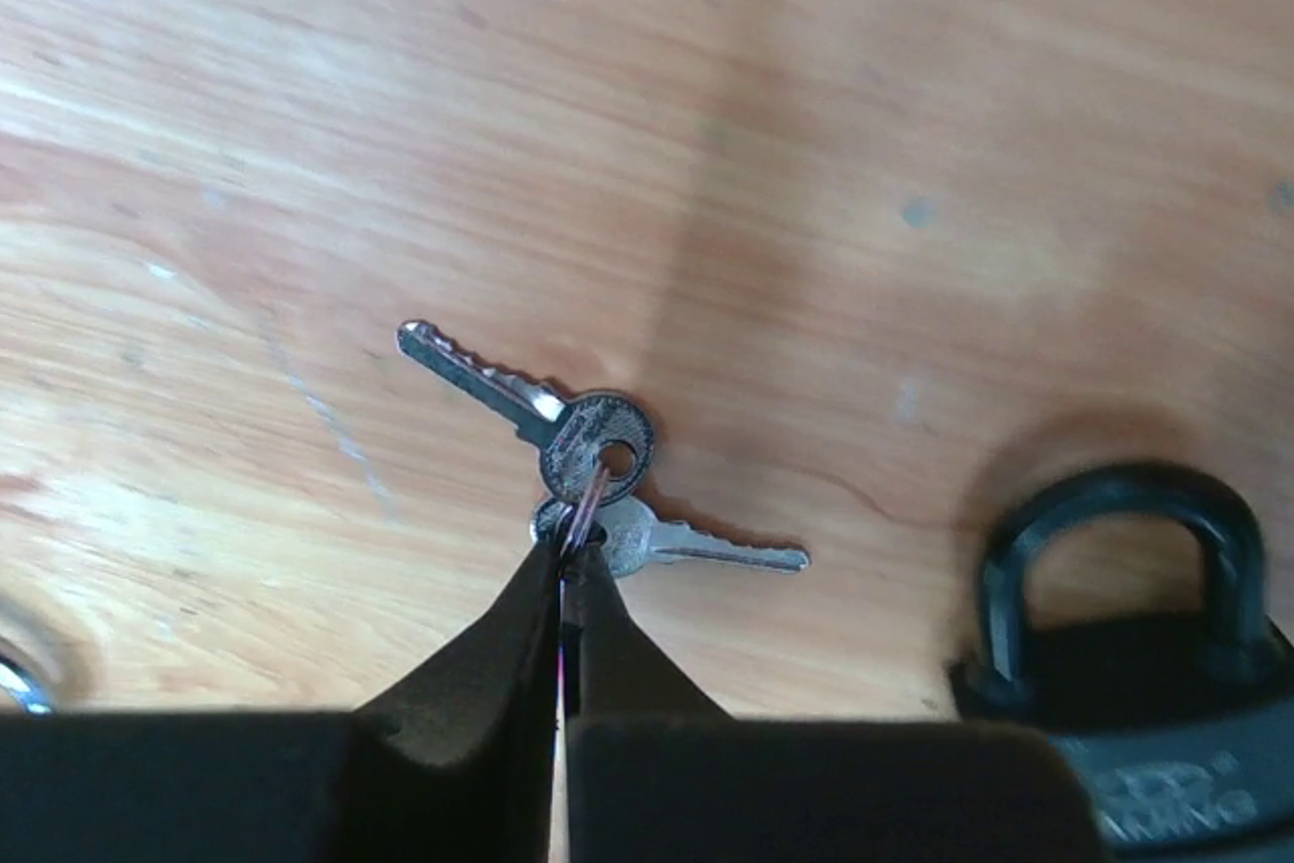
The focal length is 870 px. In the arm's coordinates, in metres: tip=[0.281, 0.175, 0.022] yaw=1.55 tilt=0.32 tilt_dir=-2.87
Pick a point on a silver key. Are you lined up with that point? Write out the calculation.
Silver key: at (579, 424)
Going straight down, the gripper lands at: (574, 543)
Error right in the picture ≈ 0.001 m
Error up in the picture ≈ 0.026 m
Picture right, in the arm's axes = (cos(yaw), sin(yaw)) = (cos(1.55), sin(1.55)) = (0.021, 1.000)
Picture up, in the arm's axes = (-sin(yaw), cos(yaw)) = (-1.000, 0.021)
Move = error right × picture right + error up × picture up = 0.001 × (0.021, 1.000) + 0.026 × (-1.000, 0.021) = (-0.026, 0.002) m
Goal = tip + move = (0.281, 0.175) + (-0.026, 0.002) = (0.255, 0.177) m
Distance to move = √((-0.026)² + 0.002²) = 0.026 m
Lined up (within 0.02 m)? 0.026 ≥ 0.02, so no
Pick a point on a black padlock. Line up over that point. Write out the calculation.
Black padlock: at (1168, 696)
Going straight down, the gripper lands at: (574, 543)
Error right in the picture ≈ 0.097 m
Error up in the picture ≈ -0.010 m
Picture right, in the arm's axes = (cos(yaw), sin(yaw)) = (cos(1.55), sin(1.55)) = (0.021, 1.000)
Picture up, in the arm's axes = (-sin(yaw), cos(yaw)) = (-1.000, 0.021)
Move = error right × picture right + error up × picture up = 0.097 × (0.021, 1.000) + (-0.010) × (-1.000, 0.021) = (0.012, 0.097) m
Goal = tip + move = (0.281, 0.175) + (0.012, 0.097) = (0.293, 0.272) m
Distance to move = √(0.012² + 0.097²) = 0.098 m
Lined up to begin with (within 0.02 m)? 0.098 ≥ 0.02, so no
